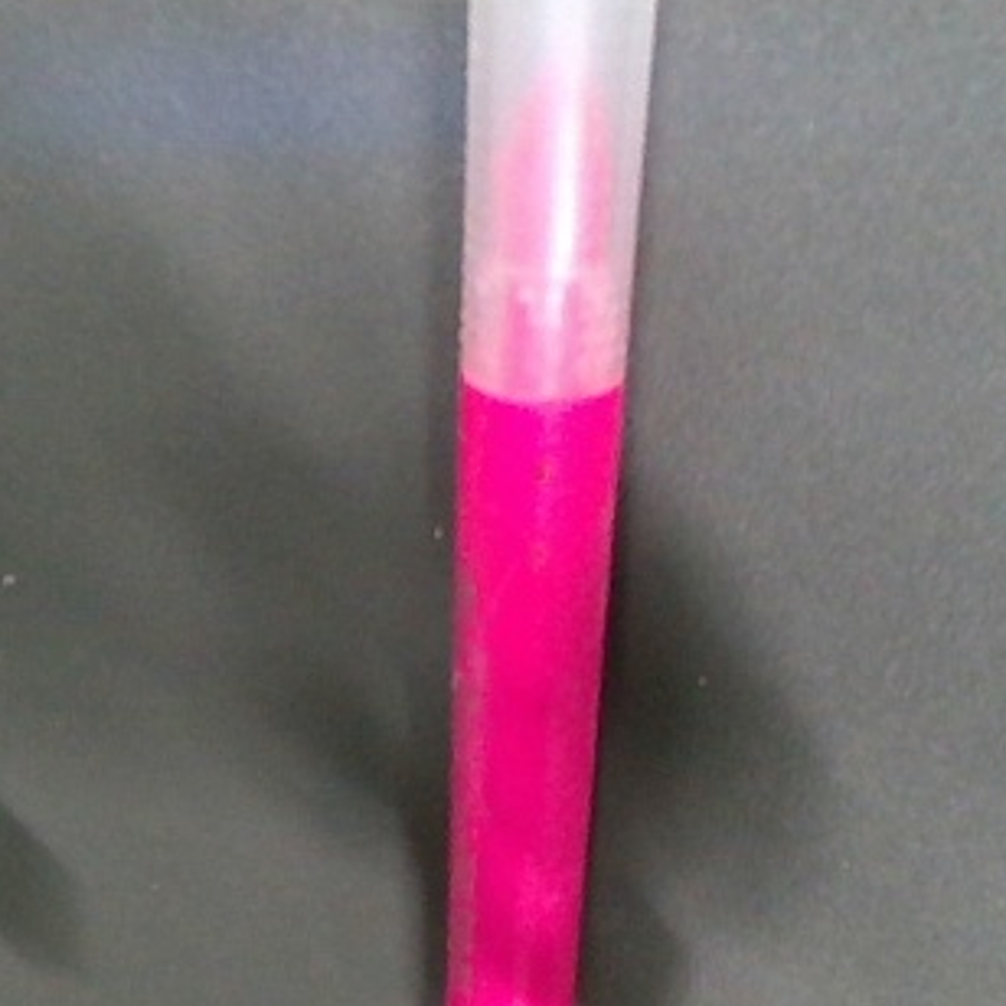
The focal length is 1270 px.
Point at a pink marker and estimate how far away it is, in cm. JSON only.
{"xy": [556, 14], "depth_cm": 9.8}
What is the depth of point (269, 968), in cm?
16.5
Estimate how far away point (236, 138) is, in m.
0.115
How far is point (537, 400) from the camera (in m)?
0.109
